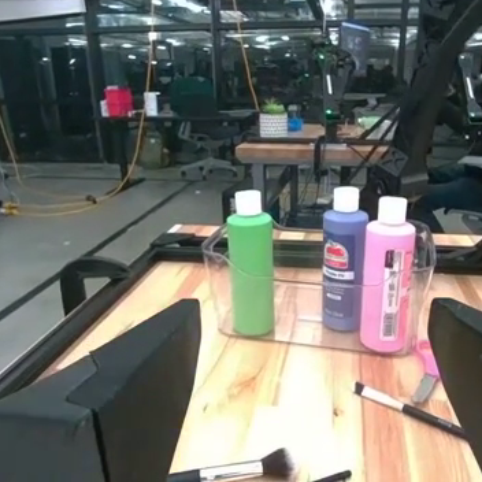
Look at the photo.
Question: Where the green bottle at pixel x=249, y=223 is the reference, is the blue bottle at pixel x=344, y=223 right or left of it in the photo?
Answer: Right

Question: From the viewpoint of the camera, is the green bottle at pixel x=249, y=223 to the right or left of the pink bottle at pixel x=390, y=234?
Answer: Left

Question: I need to know whether the pink bottle at pixel x=390, y=234 is narrow enough for fingers that open to 0.03 metres. Is it?
Answer: Nope

Question: Considering only width, is the blue bottle at pixel x=344, y=223 narrow enough to pass between fingers opened to 0.02 metres?
Answer: Nope

Question: Is the green bottle at pixel x=249, y=223 small enough across to fit between gripper fingers set to 0.02 metres?
Answer: Nope

